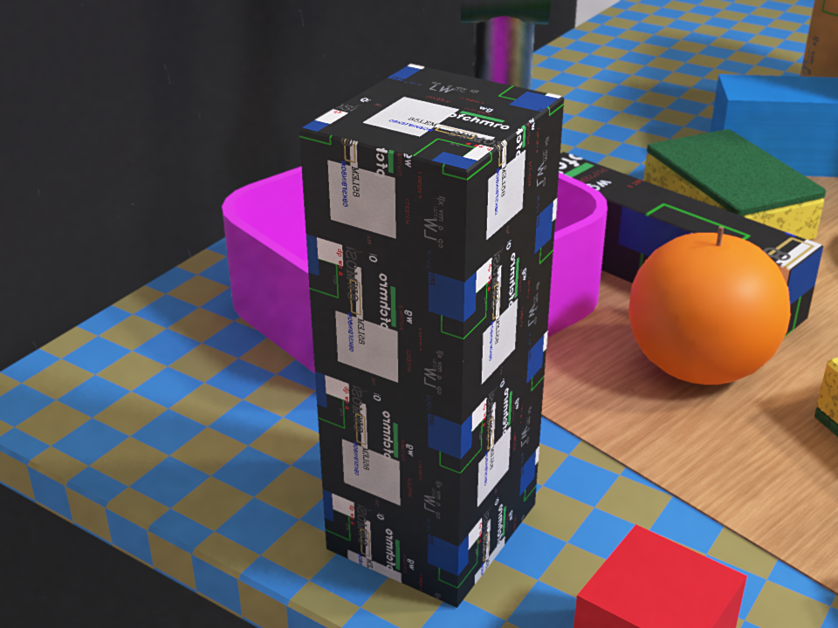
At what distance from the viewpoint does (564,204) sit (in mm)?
665

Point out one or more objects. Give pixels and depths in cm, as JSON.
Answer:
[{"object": "sponge", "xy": [737, 180], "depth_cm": 71.7}]

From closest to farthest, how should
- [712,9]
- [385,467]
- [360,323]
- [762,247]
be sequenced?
[360,323]
[385,467]
[762,247]
[712,9]

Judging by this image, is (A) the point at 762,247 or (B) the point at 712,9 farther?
(B) the point at 712,9

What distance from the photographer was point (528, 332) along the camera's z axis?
445 mm

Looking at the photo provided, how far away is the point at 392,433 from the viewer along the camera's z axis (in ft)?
1.42

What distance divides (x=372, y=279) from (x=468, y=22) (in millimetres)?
401

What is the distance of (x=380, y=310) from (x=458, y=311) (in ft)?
0.11

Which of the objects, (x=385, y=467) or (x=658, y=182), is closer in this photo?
(x=385, y=467)

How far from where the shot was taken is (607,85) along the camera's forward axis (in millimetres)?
956

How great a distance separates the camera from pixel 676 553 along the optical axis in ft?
1.40

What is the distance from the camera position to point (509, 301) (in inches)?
16.47

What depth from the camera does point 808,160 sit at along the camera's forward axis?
2.614ft

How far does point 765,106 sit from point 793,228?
0.11m

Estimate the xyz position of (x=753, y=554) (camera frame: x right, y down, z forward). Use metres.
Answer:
(0.146, 0.105, 0.490)

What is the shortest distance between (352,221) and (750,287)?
0.799ft

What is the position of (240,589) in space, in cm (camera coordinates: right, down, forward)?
(-7.7, 11.9, 48.4)

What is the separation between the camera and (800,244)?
2.032ft
